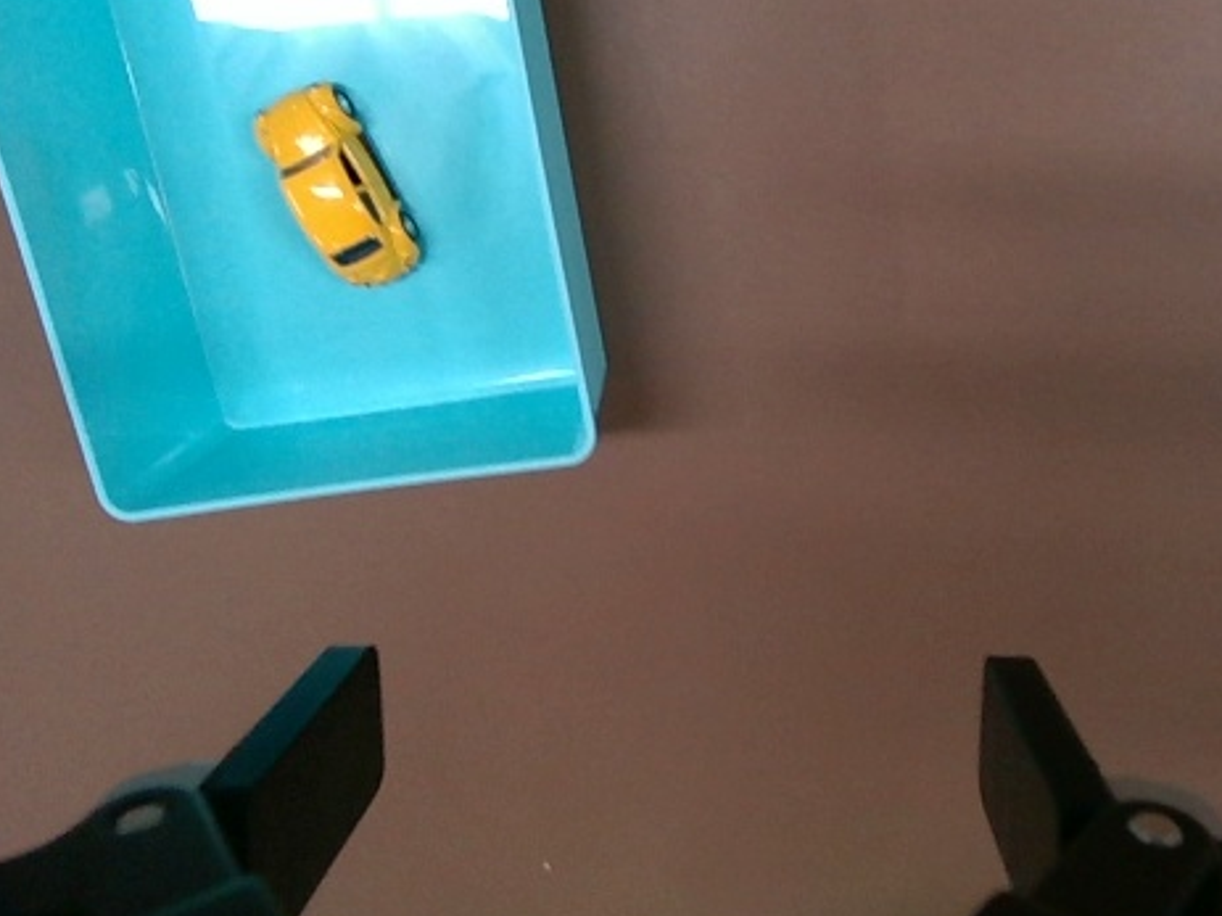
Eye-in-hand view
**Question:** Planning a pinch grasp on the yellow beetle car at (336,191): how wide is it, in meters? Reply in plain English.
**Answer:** A grasp on the yellow beetle car at (336,191) requires a jaw opening of about 0.049 metres.

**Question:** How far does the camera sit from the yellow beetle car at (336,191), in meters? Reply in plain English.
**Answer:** From the viewpoint of this photo, the yellow beetle car at (336,191) is 0.510 metres away.

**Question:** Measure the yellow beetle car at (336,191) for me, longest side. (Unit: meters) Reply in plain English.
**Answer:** In real life, the yellow beetle car at (336,191) is about 0.103 metres long.

